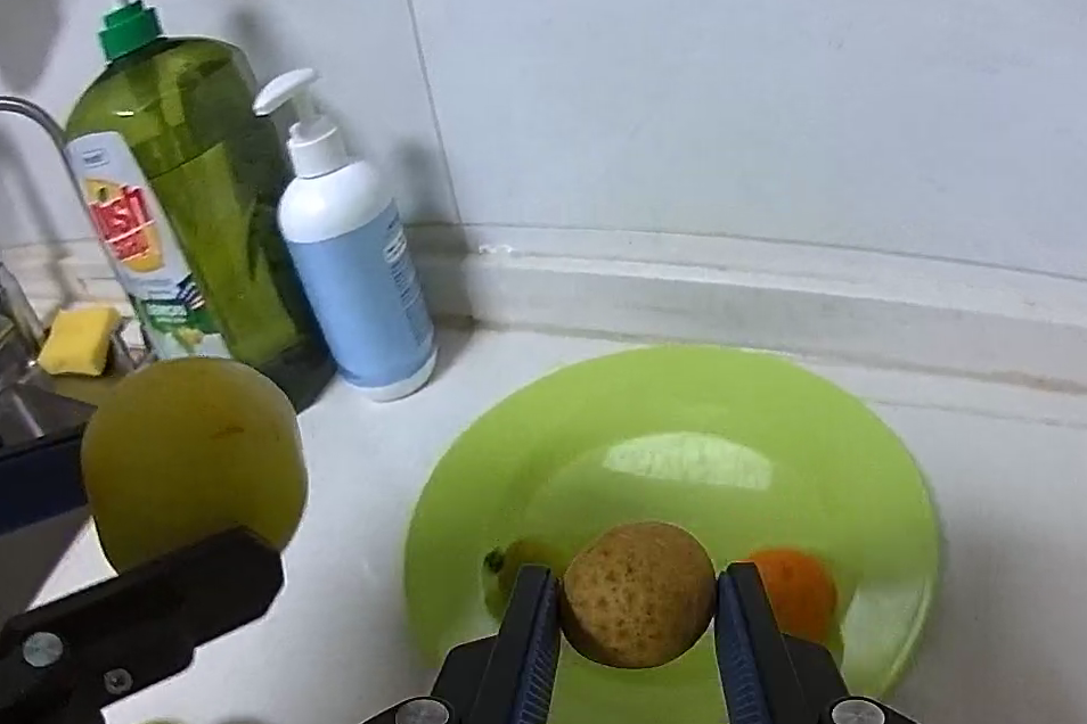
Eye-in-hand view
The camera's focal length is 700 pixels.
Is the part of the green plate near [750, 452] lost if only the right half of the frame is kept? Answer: no
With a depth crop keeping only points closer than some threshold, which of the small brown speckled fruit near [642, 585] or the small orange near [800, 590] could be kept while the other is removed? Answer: the small brown speckled fruit
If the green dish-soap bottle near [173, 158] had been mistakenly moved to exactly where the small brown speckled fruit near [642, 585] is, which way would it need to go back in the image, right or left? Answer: left
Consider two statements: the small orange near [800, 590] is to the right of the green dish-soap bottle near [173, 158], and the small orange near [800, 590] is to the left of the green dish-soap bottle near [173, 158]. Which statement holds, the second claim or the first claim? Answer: the first claim
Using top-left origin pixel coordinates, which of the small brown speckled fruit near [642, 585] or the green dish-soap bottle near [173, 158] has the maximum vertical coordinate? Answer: the small brown speckled fruit
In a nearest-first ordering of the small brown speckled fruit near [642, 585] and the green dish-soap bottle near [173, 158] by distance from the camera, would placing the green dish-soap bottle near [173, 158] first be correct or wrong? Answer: wrong
